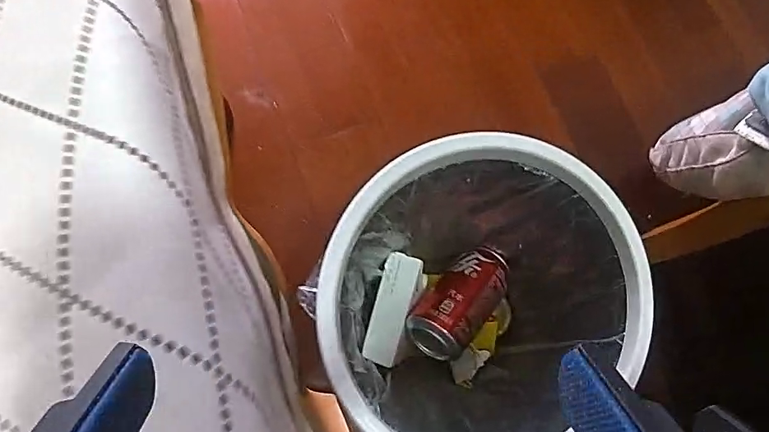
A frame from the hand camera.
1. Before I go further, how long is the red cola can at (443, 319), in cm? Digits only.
12.6
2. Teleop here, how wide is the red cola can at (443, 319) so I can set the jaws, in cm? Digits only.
6.1
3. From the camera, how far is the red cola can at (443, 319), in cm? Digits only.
45.7
